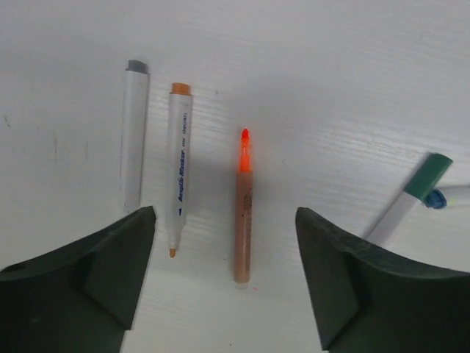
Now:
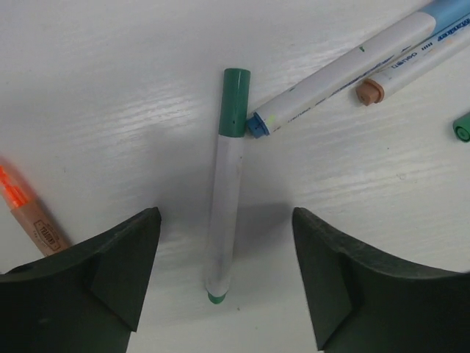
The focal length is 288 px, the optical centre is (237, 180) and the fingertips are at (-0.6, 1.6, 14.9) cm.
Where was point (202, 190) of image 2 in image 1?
[368, 220]
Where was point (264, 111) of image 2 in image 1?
[448, 192]
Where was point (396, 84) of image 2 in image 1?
out of view
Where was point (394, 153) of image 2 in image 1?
out of view
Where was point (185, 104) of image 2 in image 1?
[392, 161]
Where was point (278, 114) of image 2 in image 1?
[459, 199]
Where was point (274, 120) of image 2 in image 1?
[454, 202]
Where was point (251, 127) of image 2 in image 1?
[433, 199]
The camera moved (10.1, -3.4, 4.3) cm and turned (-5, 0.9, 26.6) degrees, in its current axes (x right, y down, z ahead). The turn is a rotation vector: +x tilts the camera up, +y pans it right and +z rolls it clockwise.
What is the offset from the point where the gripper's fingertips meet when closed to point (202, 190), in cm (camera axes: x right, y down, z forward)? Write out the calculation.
Same point in image 1: (368, 220)
Lens distortion: small
Without the rotation = (368, 220) rotated by (5, -0.9, -26.6) degrees = (361, 134)
Disparity in x = 361 - 202 = 159 px
Pixels from centre = 361 - 237 = 124 px
Depth = (focal length * move right - pixels from centre * move ahead) / disparity = (288 * 10.1 - 124 * 4.3) / 159 = (2908.8 - 533.2) / 159 = 2375.6 / 159 = 14.9 cm
Right of the camera = (x - centre x) * depth / focal length = (202 - 237) * 14.9 / 288 = -1.8 cm
Down from the camera = (y - centre y) * depth / focal length = (190 - 180) * 14.9 / 288 = 0.5 cm
Offset = (right, down, depth) - fingertips = (-1.8, 0.5, 14.9) - (-0.6, 1.6, 14.9) = (-1.2, -1.1, 0.0) cm
Is that point where the fingertips would close? maybe
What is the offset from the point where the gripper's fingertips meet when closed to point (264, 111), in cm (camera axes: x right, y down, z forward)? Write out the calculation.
Same point in image 1: (448, 192)
Lens distortion: small
Without the rotation = (448, 192) rotated by (5, -0.9, -26.6) degrees = (422, 73)
Disparity in x = 422 - 264 = 158 px
Pixels from centre = 422 - 237 = 185 px
Depth = (focal length * move right - pixels from centre * move ahead) / disparity = (288 * 10.1 - 185 * 4.3) / 158 = (2908.8 - 795.5) / 158 = 2113.3 / 158 = 13.4 cm
Right of the camera = (x - centre x) * depth / focal length = (264 - 237) * 13.4 / 288 = 1.3 cm
Down from the camera = (y - centre y) * depth / focal length = (111 - 180) * 13.4 / 288 = -3.2 cm
Offset = (right, down, depth) - fingertips = (1.3, -3.2, 13.4) - (-0.6, 1.6, 14.9) = (1.9, -4.8, -1.5) cm
Is that point where the fingertips would close? no
